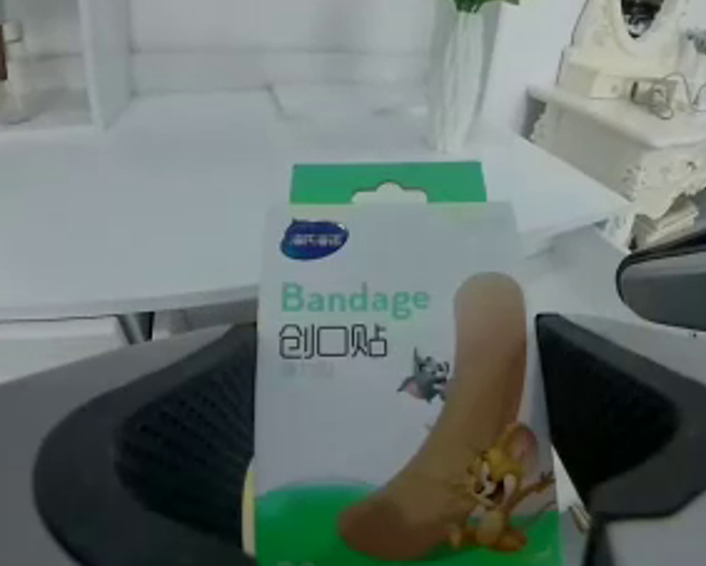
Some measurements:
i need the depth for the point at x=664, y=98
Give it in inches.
About 31.6 inches.
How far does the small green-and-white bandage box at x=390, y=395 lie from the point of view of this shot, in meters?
About 0.090 meters.
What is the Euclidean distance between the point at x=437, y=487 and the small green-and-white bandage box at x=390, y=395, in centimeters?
About 2.4 centimeters.
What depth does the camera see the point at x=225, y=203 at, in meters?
About 0.391 meters.
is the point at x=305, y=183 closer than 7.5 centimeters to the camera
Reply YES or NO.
NO.
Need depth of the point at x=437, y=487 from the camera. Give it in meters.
About 0.086 meters.
